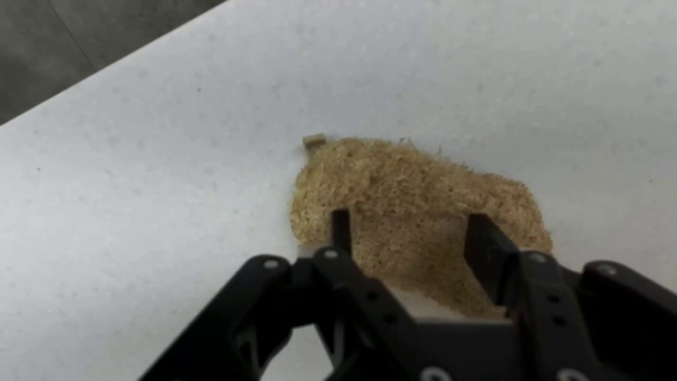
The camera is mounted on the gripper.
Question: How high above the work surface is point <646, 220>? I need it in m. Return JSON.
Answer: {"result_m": 0.000}

